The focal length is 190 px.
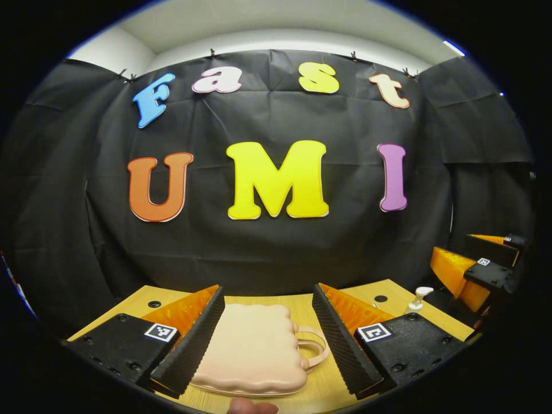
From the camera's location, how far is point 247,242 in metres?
0.609

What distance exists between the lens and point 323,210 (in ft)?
2.029

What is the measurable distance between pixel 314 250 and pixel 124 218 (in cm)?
77.3

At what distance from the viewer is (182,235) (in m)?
0.593

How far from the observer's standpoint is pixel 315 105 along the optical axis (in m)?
0.607

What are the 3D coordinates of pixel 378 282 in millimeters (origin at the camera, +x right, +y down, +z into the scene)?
(431, 355, 617)

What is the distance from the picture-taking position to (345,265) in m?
0.647

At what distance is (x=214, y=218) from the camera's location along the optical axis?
0.599 metres

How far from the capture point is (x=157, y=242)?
58.2cm

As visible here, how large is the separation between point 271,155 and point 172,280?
0.669 meters

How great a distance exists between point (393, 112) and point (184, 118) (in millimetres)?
912

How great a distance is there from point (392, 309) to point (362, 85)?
1.046 m

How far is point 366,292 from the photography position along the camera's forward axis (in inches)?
21.64

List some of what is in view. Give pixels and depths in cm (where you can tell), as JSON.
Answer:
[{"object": "white pump bottle", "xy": [417, 299]}, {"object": "small pale pink suitcase", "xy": [252, 351]}, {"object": "light wooden table", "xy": [298, 305], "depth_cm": 53.0}]

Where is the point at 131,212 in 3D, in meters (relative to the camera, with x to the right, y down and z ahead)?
(-0.578, 0.023, 0.565)
